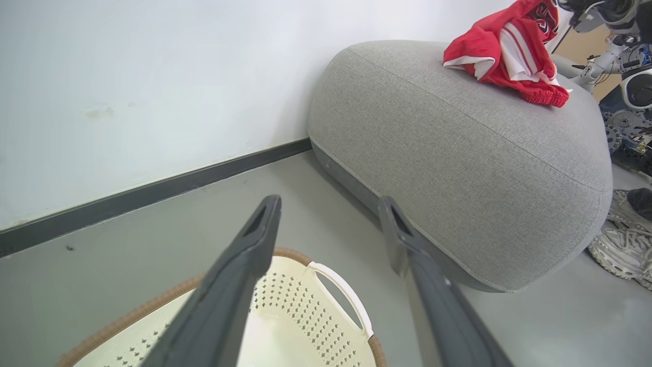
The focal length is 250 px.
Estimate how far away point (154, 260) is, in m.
0.41
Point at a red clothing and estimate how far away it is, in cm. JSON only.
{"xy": [509, 56], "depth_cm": 39.1}
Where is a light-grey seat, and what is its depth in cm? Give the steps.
Location: (448, 168)
Opposite edges: (349, 46), (590, 240)
Size in pixels = √((590 - 349)² + (240 - 46)²) = 309 px
True size ≈ 51.5 cm
Depth = focal length · true size / size in pixels = 250 · 51.5 / 309 = 41.7 cm
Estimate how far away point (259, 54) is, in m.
0.45
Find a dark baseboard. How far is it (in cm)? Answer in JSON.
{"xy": [153, 190], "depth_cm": 46.7}
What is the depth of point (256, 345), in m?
0.37
